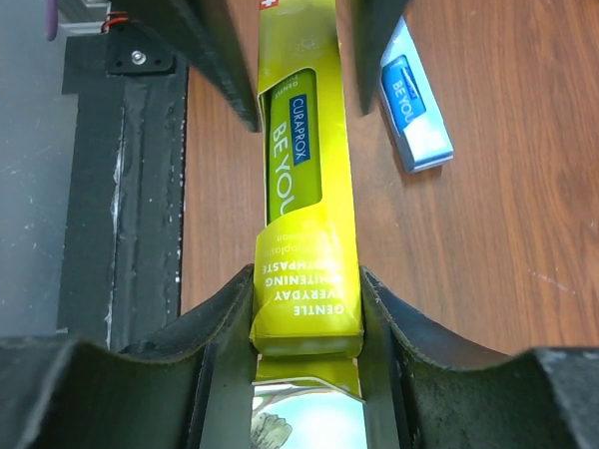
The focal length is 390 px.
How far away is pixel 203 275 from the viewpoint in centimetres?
36.7

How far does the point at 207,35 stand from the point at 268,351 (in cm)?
10.1

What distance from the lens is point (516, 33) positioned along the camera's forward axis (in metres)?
0.393

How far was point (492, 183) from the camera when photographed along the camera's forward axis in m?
0.365

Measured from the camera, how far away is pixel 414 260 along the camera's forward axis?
0.356m

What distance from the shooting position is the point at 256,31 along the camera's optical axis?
411 mm

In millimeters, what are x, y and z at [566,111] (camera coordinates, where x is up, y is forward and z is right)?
(111, 374, 262)

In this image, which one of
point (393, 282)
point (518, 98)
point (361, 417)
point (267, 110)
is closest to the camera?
point (267, 110)

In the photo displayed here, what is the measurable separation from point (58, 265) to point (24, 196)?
0.080m

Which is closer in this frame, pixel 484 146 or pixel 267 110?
pixel 267 110

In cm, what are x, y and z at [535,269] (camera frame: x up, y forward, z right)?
(-4.1, 34.7, 21.4)

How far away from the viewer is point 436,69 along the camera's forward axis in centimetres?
39.1

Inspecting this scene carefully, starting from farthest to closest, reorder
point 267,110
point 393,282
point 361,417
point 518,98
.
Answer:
point 518,98 → point 393,282 → point 361,417 → point 267,110

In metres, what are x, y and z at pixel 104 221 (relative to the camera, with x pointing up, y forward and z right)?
(0.003, 0.376, -0.185)

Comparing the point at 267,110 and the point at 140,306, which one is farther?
the point at 140,306

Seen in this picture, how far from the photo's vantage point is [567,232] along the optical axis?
0.351 metres

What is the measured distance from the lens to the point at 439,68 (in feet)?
1.283

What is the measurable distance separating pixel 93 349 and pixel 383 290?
0.083 meters

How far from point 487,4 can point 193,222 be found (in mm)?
377

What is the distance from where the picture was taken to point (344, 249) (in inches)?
4.80

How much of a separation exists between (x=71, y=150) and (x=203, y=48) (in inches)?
12.96

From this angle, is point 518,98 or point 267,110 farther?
point 518,98

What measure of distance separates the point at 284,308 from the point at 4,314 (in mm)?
370
